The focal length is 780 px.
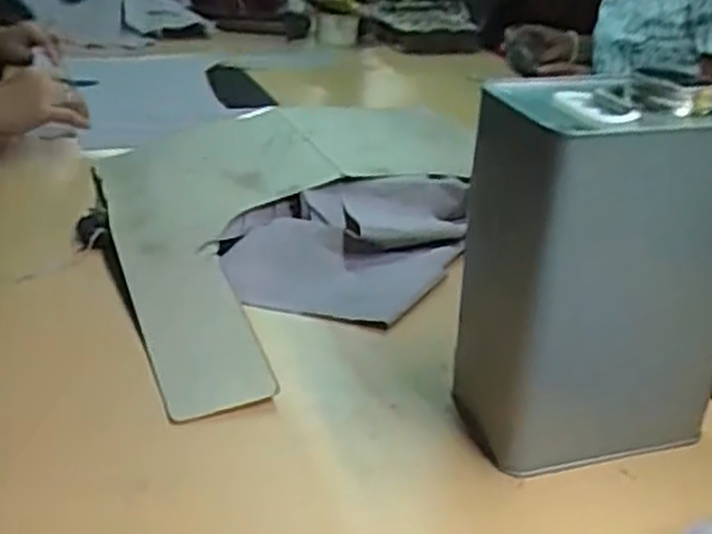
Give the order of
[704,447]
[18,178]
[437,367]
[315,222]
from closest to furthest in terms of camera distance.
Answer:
[704,447]
[437,367]
[315,222]
[18,178]

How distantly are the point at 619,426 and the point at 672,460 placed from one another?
0.051 m

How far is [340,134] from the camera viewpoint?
89.7 centimetres

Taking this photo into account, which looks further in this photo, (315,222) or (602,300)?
(315,222)

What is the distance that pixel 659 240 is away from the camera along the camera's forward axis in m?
0.452

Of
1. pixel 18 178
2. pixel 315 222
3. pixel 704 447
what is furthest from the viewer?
pixel 18 178

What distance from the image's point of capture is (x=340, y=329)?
634 mm

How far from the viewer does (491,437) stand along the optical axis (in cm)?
50.7

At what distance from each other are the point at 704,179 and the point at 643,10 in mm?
1061

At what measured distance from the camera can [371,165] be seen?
3.016ft

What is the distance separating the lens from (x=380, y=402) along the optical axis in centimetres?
55.8

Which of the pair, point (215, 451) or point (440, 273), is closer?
point (215, 451)

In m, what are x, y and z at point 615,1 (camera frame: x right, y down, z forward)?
(0.476, -0.486, 1.412)

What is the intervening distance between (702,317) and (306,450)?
27.1 cm

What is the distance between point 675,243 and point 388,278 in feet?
0.985

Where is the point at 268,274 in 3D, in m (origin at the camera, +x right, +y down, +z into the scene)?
(-0.078, 0.007, 0.702)

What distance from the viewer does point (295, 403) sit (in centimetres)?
55.4

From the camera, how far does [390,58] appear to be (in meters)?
1.602

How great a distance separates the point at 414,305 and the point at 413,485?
0.641 feet

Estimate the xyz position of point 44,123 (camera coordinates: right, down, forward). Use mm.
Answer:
(-380, -175, 980)

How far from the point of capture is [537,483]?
496 mm

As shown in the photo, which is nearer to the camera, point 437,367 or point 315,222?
point 437,367

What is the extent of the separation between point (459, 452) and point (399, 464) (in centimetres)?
4.1
